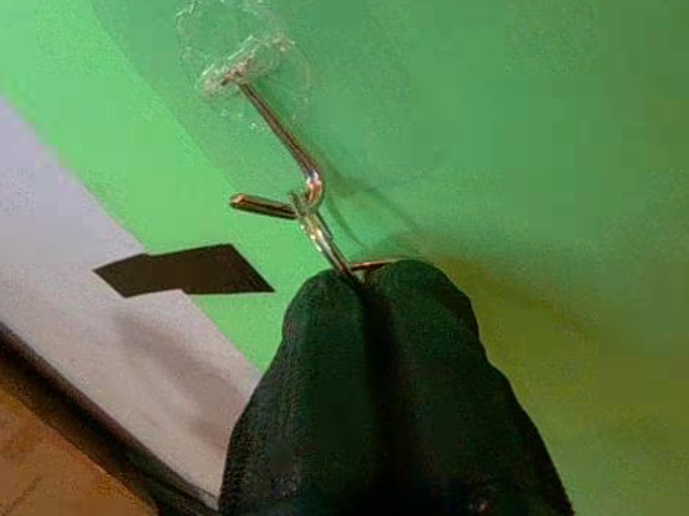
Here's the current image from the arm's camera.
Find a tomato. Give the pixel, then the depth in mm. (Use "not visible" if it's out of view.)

not visible

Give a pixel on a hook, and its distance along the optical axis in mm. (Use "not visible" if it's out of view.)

[293, 150], 102 mm

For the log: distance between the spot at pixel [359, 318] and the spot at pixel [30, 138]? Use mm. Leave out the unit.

140

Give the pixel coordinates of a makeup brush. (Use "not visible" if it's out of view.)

not visible

